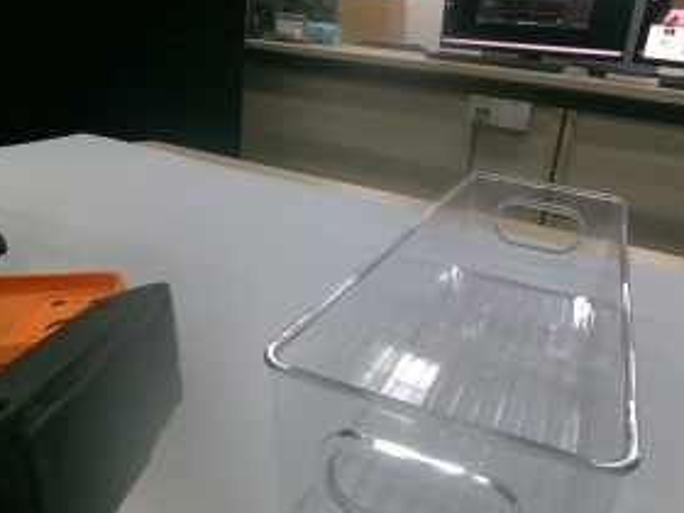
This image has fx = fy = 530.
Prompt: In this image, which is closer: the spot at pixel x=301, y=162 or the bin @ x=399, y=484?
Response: bin @ x=399, y=484

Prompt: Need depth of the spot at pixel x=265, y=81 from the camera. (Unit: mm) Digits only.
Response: 1774

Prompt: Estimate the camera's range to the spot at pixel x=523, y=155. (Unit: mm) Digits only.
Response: 1476

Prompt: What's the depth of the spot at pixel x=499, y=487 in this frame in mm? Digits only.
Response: 123

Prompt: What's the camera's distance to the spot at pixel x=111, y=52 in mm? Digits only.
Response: 1556

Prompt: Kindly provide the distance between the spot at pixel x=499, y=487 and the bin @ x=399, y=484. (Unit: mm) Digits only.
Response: 30

